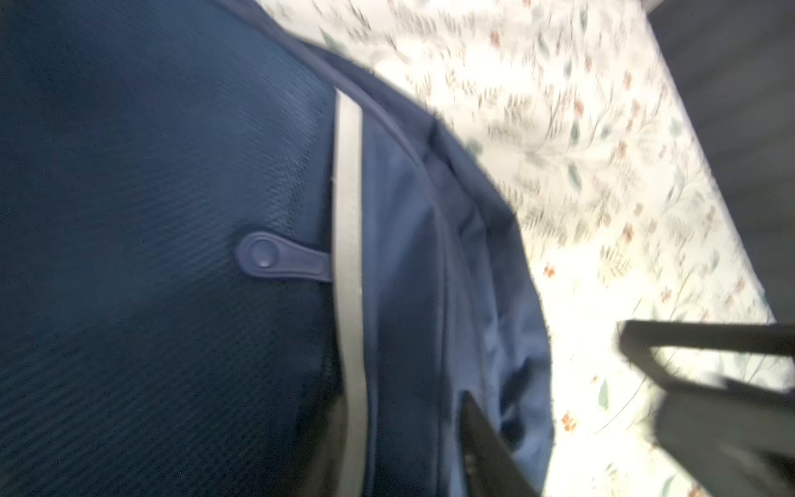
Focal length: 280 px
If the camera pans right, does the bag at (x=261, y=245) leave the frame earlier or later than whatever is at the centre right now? earlier
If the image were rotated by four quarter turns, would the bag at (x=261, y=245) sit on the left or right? left
